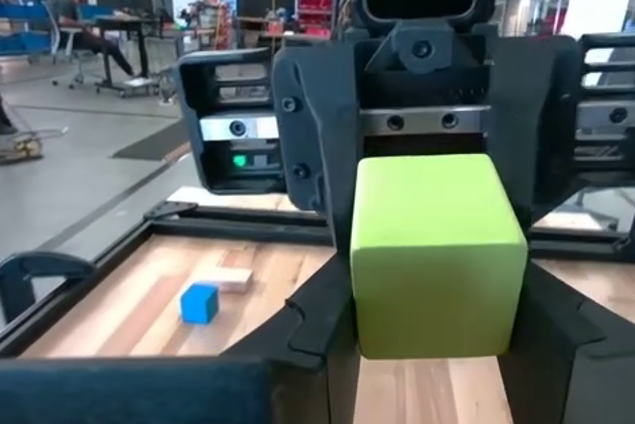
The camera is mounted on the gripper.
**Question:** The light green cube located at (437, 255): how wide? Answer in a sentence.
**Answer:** To fit around the light green cube located at (437, 255), the fingers should spread 2.9 centimetres.

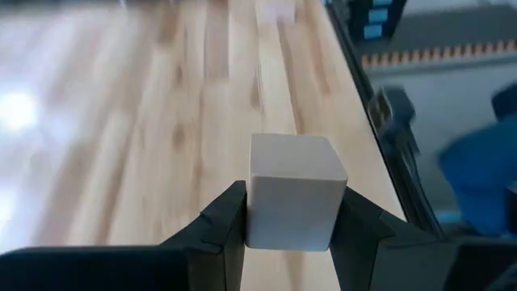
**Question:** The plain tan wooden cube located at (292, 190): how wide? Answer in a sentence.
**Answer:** To fit around the plain tan wooden cube located at (292, 190), the fingers should spread 2.9 centimetres.

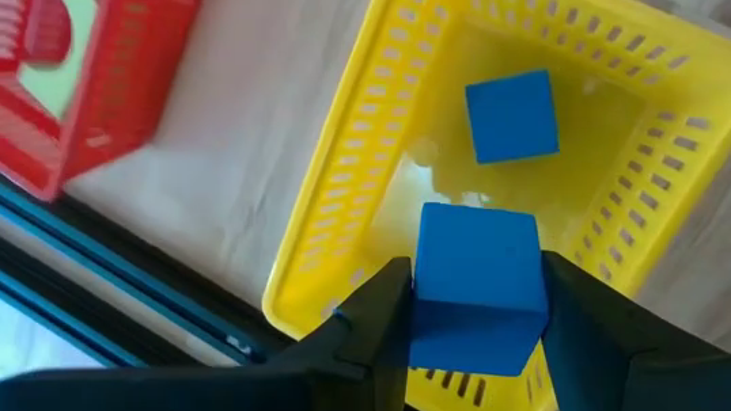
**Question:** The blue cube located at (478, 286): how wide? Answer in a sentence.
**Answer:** To fit around the blue cube located at (478, 286), the fingers should spread 2.8 centimetres.

